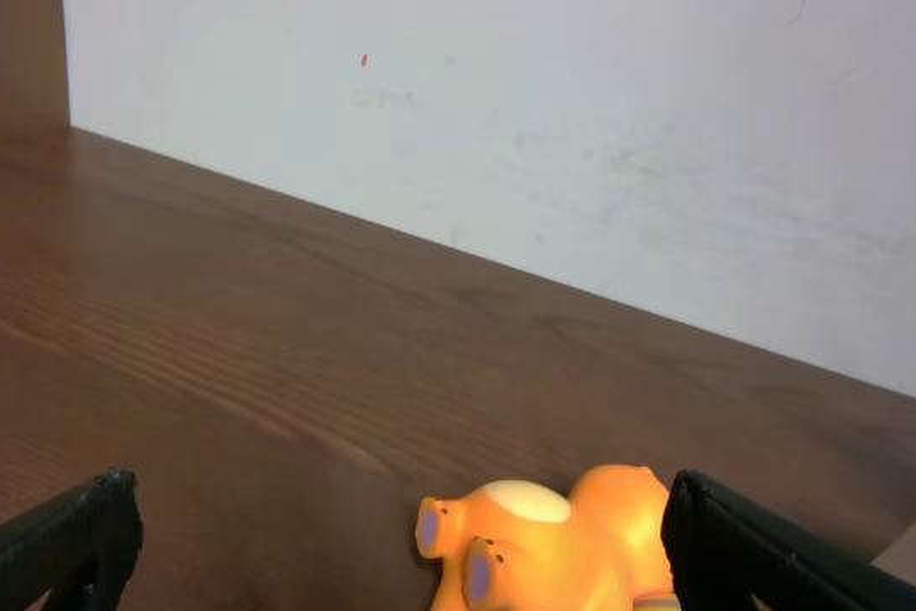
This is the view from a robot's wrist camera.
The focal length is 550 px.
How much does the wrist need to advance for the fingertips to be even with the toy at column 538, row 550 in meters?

Estimated 0.081 meters.

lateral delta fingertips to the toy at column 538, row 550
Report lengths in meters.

Close to 0.058 meters right.

